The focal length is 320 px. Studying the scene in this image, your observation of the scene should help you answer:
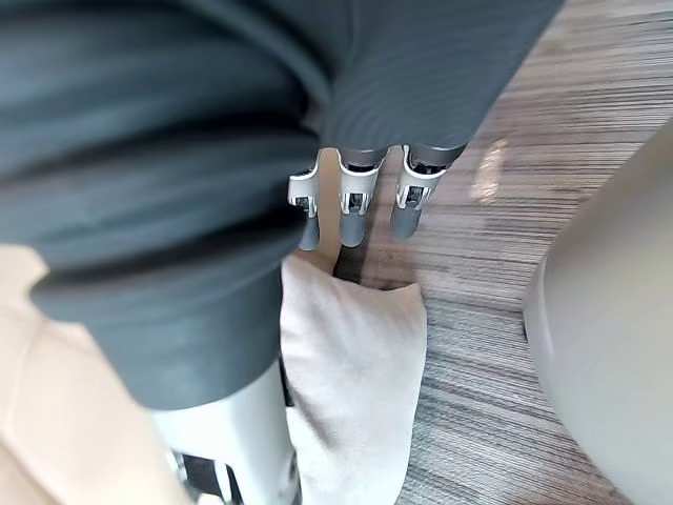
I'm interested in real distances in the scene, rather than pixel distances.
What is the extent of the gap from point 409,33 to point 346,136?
0.091 feet

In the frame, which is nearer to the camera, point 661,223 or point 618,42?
point 661,223

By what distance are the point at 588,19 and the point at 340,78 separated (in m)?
0.728

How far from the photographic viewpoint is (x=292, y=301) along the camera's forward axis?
0.381 m

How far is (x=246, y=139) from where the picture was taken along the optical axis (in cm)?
5.3

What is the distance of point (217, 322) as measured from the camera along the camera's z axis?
0.061m

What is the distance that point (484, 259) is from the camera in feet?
1.718

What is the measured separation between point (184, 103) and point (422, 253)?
55.7 centimetres

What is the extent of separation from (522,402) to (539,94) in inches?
19.68

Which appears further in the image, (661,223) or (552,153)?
(552,153)

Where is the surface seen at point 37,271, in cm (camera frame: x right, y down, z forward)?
(-35.3, 0.8, 38.2)

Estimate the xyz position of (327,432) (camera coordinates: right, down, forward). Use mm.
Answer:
(-1, 194, 367)

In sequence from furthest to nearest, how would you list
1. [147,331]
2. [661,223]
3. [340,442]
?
1. [340,442]
2. [661,223]
3. [147,331]

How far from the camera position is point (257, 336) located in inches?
2.72

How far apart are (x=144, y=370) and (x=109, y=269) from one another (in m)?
0.021

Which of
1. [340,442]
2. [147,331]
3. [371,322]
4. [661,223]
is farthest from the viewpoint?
[371,322]

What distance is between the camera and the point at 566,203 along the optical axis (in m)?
0.491

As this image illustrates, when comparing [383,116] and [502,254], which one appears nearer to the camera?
[383,116]

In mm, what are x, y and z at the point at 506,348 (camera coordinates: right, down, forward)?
(273, 128, 485)

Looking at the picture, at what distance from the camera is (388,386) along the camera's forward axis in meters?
0.446

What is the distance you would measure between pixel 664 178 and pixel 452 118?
0.132 meters

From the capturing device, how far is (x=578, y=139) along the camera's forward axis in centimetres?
49.8

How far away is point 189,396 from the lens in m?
0.063
